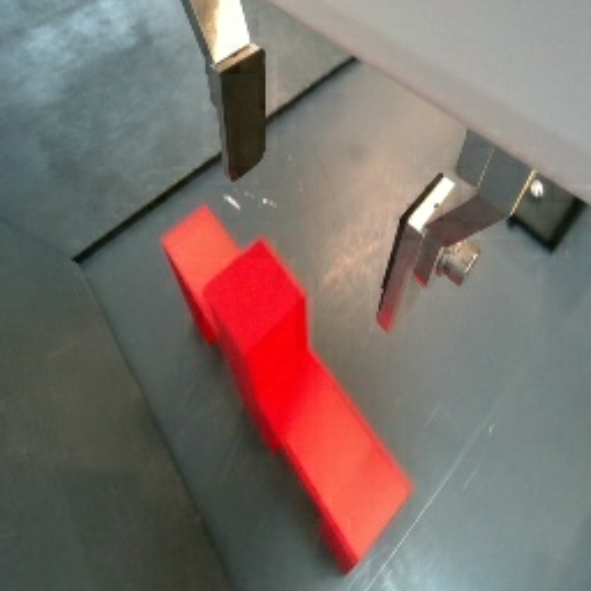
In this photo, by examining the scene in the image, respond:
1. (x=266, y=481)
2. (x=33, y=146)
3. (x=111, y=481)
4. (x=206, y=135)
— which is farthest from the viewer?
(x=206, y=135)

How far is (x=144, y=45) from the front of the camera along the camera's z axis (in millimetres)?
291

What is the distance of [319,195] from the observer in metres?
0.303

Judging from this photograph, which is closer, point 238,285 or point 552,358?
point 238,285

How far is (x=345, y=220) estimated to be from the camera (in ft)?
0.949

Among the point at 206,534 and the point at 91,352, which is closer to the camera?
the point at 206,534

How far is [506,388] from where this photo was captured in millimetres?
224

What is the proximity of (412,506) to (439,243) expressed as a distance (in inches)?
5.45

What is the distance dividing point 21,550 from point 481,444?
0.230 metres

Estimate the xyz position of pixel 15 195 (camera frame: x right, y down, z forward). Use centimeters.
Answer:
(-20.1, -5.7, 26.3)

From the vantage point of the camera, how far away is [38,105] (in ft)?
0.872

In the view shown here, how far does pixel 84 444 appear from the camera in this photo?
184 mm

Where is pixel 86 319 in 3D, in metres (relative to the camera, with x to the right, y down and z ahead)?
(-0.137, 0.011, 0.243)

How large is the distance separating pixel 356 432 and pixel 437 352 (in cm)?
11.1

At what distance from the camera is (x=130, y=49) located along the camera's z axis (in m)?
0.288

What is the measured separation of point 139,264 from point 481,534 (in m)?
0.265

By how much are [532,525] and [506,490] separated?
1.6 cm

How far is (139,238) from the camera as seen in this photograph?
29.4 cm

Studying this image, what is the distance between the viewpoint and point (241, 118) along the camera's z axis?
15.6 cm

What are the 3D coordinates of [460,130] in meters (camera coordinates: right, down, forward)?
(0.156, -0.114, 0.326)

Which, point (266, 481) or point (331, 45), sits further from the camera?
point (331, 45)

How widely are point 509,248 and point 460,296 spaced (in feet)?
0.177

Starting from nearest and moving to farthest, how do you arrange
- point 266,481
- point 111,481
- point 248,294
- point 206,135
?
point 248,294, point 111,481, point 266,481, point 206,135
